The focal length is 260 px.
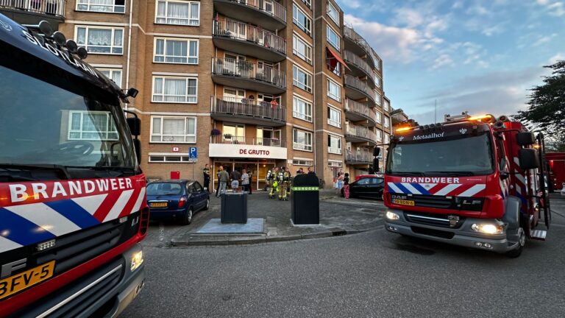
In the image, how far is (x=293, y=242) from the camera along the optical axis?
6.18 meters

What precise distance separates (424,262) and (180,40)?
63.5 feet

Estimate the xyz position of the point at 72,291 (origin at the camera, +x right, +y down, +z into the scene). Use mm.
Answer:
(-1491, 943, 1834)

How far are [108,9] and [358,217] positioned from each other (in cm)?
2003

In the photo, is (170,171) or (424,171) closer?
(424,171)

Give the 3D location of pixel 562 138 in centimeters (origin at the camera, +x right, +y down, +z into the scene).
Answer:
(2909, -218, 2684)

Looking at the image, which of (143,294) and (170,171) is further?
(170,171)

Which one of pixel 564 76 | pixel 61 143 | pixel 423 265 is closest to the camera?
pixel 61 143

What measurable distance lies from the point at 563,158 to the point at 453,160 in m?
20.4

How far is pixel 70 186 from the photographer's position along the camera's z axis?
1.88 metres

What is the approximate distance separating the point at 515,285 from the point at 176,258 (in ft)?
18.3

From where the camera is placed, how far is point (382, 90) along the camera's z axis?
40.7 meters

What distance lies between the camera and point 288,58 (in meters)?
21.7

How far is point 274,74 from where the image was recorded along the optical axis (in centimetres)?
2052

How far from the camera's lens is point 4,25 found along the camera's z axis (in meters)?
1.73

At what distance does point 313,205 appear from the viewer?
7.61 m

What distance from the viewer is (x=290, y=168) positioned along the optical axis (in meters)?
21.3

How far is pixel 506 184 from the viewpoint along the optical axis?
4836 mm

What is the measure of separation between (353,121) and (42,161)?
3312cm

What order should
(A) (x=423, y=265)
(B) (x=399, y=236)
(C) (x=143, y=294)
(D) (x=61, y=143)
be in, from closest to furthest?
(D) (x=61, y=143)
(C) (x=143, y=294)
(A) (x=423, y=265)
(B) (x=399, y=236)

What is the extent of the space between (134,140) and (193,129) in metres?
14.9

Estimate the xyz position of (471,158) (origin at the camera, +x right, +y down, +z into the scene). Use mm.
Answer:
(3483, -7, 4750)

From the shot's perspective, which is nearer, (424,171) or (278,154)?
(424,171)
